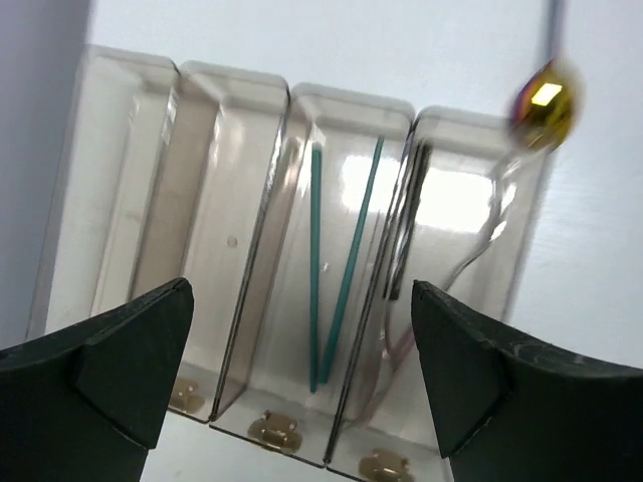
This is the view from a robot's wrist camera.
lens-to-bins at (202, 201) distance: 13 in
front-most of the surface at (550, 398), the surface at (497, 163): the surface at (550, 398)
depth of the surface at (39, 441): 3 in
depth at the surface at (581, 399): 2 in
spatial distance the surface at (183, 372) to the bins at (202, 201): 5 in
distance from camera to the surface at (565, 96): 10 in
